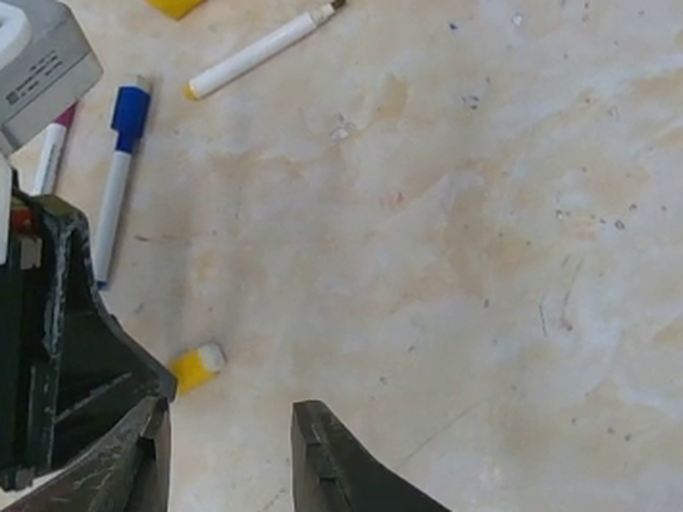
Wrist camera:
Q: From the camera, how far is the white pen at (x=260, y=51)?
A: 359 millimeters
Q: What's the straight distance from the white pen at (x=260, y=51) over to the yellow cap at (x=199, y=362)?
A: 148 millimeters
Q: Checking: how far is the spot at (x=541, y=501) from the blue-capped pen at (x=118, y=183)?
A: 244 millimeters
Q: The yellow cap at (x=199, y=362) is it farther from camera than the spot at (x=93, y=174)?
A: nope
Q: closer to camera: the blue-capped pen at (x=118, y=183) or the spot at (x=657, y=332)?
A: the spot at (x=657, y=332)
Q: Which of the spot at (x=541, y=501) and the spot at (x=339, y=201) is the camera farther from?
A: the spot at (x=339, y=201)
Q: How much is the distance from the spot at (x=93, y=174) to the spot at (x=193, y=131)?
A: 64 millimeters
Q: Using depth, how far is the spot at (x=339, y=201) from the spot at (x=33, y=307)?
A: 147 millimeters
